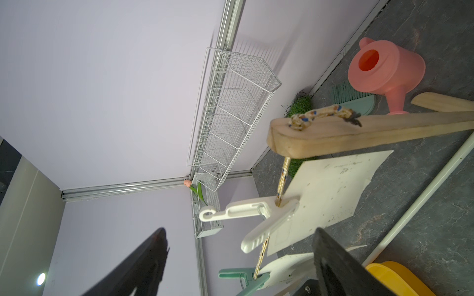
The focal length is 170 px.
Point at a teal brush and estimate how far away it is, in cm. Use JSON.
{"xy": [354, 100], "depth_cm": 48.1}
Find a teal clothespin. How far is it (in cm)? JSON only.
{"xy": [250, 284], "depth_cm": 18.7}
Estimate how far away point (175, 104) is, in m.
0.50
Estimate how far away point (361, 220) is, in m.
0.48
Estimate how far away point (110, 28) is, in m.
0.32
